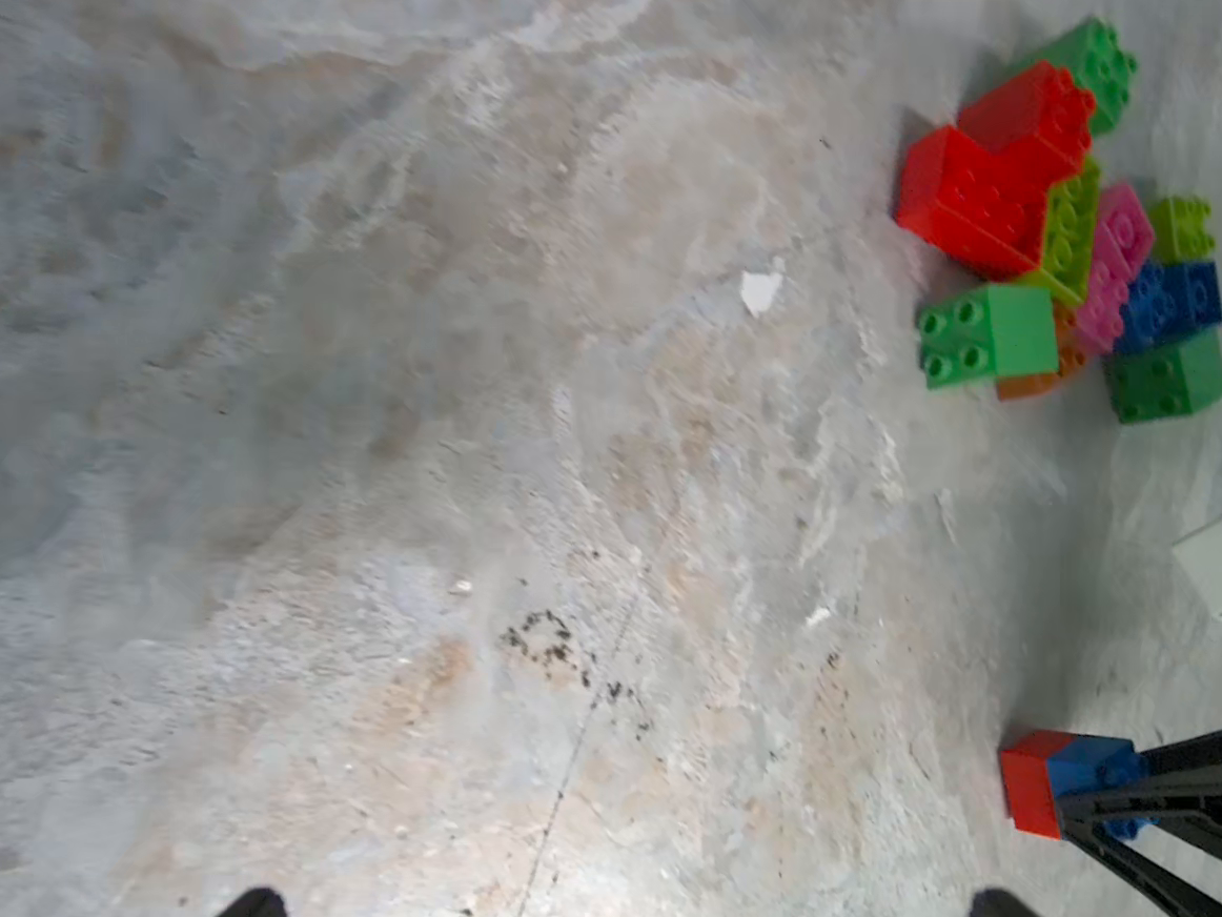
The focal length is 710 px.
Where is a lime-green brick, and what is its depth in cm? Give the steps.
Location: (986, 335)
Edge pixels: (920, 342), (1053, 324)
Apparent size = √((1053 - 920)² + (342 - 324)²) = 134 px
True size ≈ 5.1 cm
Distance = focal length · true size / apparent size = 710 · 5.1 / 134 = 27.0 cm
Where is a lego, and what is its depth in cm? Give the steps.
Location: (972, 204)
Edge pixels: (905, 162), (1041, 246)
Apparent size = √((1041 - 905)² + (246 - 162)²) = 160 px
True size ≈ 6.7 cm
Distance = focal length · true size / apparent size = 710 · 6.7 / 160 = 29.7 cm
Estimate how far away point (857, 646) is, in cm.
26.9
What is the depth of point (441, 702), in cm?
19.3
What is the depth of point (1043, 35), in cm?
35.0
